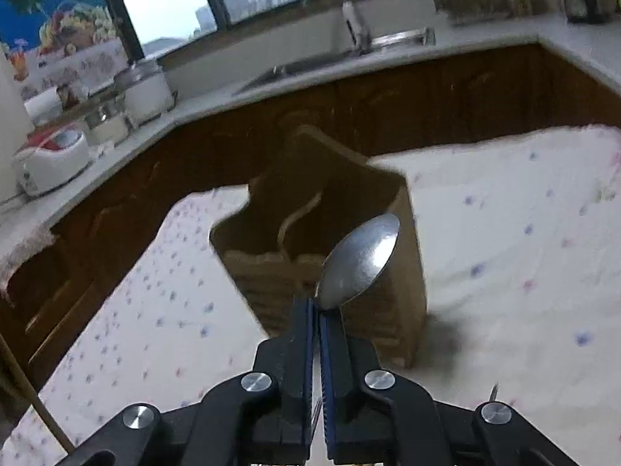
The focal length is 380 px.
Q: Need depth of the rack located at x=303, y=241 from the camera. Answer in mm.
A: 292 millimeters.
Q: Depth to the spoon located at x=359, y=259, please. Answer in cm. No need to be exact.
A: Looks like 11 centimeters.
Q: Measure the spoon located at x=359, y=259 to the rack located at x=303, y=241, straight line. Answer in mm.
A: approx 184 millimeters
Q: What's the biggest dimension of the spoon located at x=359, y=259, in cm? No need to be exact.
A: close to 4 centimeters
